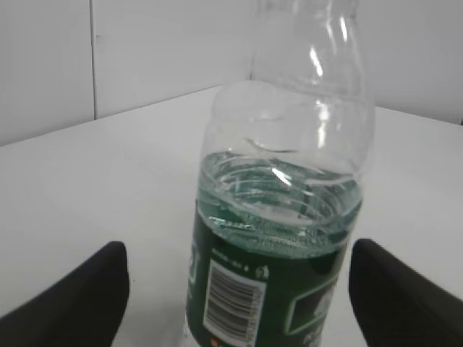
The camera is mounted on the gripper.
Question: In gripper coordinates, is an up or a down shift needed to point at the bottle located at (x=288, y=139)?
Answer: Down.

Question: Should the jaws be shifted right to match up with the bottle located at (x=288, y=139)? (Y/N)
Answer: Y.

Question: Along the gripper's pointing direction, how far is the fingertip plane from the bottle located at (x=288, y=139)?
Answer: 32.5 cm.

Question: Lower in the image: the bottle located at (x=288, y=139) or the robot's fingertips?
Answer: The robot's fingertips.

